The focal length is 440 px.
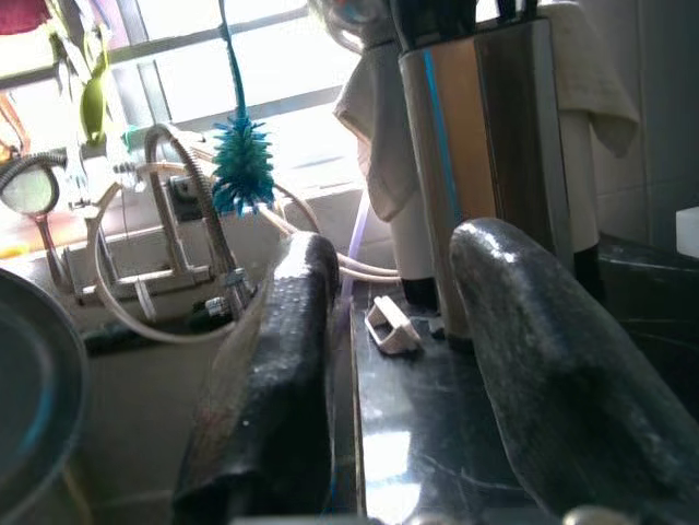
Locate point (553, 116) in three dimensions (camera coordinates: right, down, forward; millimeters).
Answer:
(142, -98, 296)

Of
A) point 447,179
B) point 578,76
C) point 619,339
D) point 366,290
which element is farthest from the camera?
point 366,290

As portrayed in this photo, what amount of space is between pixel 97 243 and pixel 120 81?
223mm

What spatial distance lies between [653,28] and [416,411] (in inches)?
20.40

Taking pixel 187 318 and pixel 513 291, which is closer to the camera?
pixel 513 291

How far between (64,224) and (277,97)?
337 millimetres

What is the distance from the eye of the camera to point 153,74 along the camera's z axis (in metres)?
0.589

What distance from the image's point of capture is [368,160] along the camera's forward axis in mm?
420

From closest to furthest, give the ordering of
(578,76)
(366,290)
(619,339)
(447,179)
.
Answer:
(619,339) → (447,179) → (578,76) → (366,290)

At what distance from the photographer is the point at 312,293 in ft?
0.226

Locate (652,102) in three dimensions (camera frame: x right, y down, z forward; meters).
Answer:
(0.360, -0.185, 0.507)

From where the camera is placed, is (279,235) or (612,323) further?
(279,235)

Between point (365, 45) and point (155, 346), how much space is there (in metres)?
0.426

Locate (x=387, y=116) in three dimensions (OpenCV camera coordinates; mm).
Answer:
(36, -130, 395)

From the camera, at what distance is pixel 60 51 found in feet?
1.647

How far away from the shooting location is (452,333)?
340mm

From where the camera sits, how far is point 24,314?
1.051 ft

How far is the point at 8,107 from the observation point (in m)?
0.561

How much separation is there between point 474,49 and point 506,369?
27.9 cm

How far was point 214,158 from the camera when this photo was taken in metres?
0.400

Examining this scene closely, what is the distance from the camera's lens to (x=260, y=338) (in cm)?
6.0

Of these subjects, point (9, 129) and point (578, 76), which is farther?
point (9, 129)

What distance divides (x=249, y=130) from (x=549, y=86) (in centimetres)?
24.7
